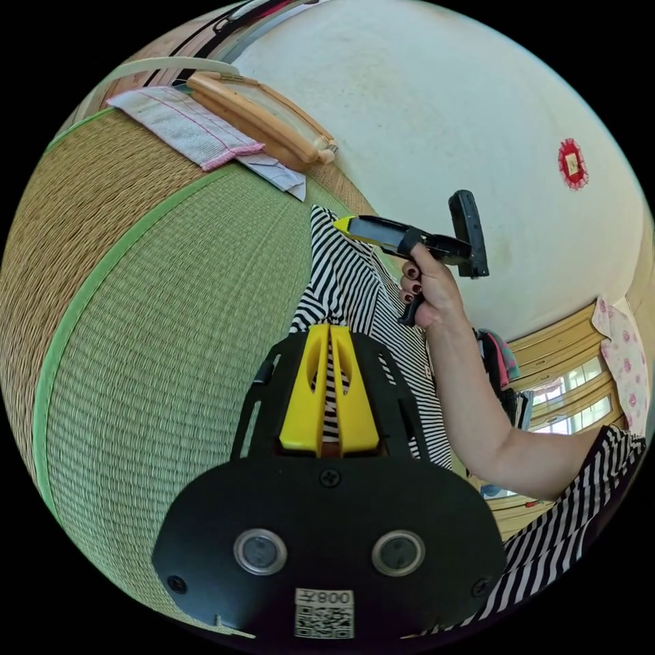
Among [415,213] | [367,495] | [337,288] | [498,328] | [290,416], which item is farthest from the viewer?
[498,328]

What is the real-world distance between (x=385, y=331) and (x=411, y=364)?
0.476ft

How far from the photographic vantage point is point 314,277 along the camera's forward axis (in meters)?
0.287

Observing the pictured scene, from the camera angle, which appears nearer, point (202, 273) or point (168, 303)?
point (168, 303)

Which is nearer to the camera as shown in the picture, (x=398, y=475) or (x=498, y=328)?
(x=398, y=475)

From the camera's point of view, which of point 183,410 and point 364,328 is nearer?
point 183,410

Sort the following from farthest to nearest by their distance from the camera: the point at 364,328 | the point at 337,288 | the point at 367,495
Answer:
the point at 364,328, the point at 337,288, the point at 367,495

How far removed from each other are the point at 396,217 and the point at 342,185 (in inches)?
14.84

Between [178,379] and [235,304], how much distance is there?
94 mm

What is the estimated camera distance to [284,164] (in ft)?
1.119

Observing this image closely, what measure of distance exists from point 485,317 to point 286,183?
1.872 metres

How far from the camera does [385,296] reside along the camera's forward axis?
19.31 inches

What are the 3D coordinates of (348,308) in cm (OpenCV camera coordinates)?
(3.0, -4.3, 33.0)

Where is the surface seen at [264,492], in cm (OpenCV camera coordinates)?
(-1.9, 4.6, 4.2)

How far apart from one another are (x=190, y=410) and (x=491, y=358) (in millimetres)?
2064

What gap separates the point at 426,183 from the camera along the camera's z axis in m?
0.658

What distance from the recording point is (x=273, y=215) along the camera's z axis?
0.269 metres

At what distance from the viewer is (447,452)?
0.560 metres

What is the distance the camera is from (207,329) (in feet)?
0.500

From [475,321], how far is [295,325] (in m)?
1.860

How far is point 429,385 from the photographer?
1.902 ft

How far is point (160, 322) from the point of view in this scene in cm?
11.9

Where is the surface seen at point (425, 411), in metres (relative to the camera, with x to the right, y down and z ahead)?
(0.272, 0.226, 0.489)
